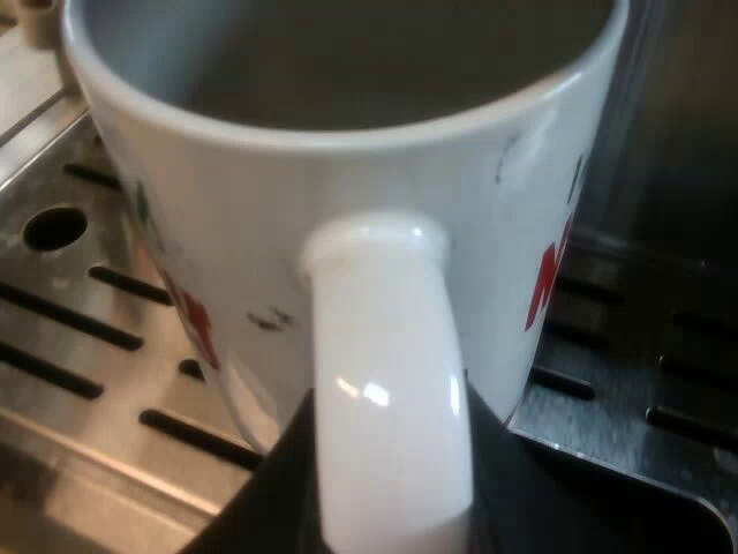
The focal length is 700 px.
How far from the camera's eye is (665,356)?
0.597ft

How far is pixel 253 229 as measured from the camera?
0.321 feet

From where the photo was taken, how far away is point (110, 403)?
6.95 inches

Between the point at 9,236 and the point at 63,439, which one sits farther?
the point at 9,236

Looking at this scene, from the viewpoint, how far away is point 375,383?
81 millimetres

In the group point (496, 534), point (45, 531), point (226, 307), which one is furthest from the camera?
point (45, 531)

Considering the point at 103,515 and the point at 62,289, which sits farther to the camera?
the point at 62,289

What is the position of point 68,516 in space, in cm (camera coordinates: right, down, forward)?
(-6.9, 5.1, 15.9)

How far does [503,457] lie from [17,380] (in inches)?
5.79

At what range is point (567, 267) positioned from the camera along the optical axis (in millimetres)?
203

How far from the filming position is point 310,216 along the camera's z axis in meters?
0.096

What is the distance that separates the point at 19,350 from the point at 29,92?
0.462 feet

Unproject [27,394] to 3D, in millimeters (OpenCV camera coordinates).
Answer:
(-89, 26, 179)

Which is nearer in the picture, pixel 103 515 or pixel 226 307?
pixel 226 307

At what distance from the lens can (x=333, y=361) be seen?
8.5 centimetres

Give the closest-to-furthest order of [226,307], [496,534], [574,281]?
[496,534] < [226,307] < [574,281]

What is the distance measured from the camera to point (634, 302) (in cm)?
19.5

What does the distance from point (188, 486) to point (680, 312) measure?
13.4 cm

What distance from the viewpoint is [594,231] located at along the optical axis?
0.697ft

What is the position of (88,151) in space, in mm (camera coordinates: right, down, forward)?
(-100, -47, 245)

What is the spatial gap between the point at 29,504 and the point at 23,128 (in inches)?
6.23

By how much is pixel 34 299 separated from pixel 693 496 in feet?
0.581
